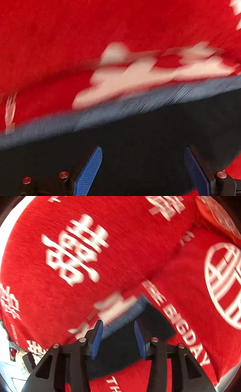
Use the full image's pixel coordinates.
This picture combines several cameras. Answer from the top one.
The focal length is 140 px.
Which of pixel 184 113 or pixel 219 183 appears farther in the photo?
pixel 184 113

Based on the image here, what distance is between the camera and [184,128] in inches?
6.77

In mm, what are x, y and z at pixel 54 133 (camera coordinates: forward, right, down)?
(173, -94, 47)

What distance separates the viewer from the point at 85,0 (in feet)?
0.392

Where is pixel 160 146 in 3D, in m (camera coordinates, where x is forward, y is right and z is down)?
(0.163, 0.050, 0.062)

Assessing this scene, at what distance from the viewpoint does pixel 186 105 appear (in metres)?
0.189

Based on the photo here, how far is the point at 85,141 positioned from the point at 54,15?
6.23 inches

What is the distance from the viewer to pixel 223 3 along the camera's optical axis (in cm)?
13.5

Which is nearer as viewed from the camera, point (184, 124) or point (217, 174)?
point (217, 174)

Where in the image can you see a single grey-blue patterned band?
[119,107]

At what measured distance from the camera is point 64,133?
175mm

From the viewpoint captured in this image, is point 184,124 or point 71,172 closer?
point 71,172

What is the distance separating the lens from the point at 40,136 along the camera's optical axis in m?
0.170

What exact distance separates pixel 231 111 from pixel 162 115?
0.134 meters

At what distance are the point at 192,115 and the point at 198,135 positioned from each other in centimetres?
3.2

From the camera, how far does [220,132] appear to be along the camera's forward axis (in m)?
0.165

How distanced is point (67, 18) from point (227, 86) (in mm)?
282

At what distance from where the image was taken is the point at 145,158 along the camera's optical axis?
157mm
